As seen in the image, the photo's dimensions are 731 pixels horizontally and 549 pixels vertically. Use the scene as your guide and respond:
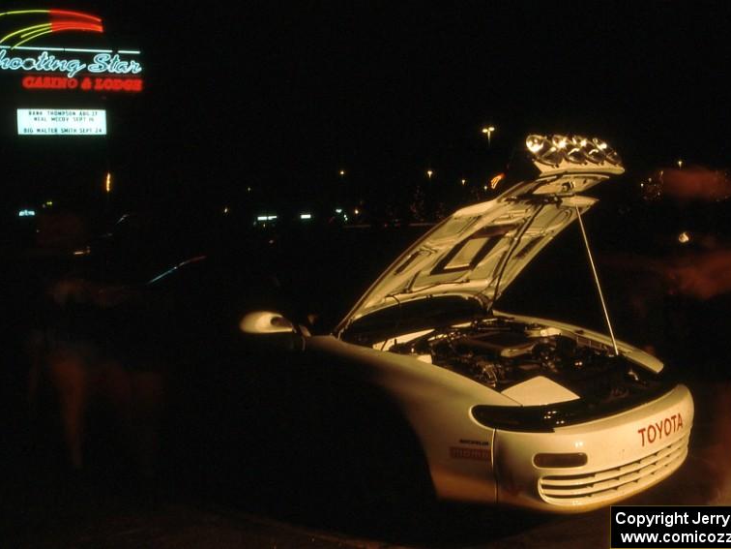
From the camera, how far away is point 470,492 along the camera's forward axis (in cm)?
341

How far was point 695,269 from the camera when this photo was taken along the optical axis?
13.2 ft

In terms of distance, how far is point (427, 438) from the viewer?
3456mm

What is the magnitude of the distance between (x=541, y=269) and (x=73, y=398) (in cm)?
1283

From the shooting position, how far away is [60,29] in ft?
99.9

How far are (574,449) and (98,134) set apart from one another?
31.7 metres

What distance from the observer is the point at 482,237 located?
14.6 ft

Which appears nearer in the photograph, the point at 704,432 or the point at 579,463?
the point at 579,463

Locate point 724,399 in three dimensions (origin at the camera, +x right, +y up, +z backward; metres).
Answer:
(2.01, -0.70, -3.90)

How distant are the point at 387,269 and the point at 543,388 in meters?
1.05

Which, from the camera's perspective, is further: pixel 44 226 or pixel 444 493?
pixel 44 226

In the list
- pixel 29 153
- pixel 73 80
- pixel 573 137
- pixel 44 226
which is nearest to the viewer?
pixel 573 137

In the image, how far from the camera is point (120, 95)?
3227 cm

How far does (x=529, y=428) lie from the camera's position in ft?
10.8

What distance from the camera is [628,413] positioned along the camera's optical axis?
11.4 ft

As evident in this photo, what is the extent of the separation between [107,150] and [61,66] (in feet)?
13.2

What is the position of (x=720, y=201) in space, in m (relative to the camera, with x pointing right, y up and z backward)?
(1.97, 0.40, -3.88)

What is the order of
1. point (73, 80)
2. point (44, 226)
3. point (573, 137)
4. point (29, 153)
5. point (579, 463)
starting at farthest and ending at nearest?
1. point (29, 153)
2. point (73, 80)
3. point (44, 226)
4. point (573, 137)
5. point (579, 463)

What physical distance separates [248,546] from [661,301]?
15.9ft

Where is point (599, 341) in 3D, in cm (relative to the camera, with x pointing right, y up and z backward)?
(150, -43, -450)

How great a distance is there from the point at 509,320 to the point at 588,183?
1259 millimetres

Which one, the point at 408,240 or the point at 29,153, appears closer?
the point at 408,240

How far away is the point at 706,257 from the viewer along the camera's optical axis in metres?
3.98
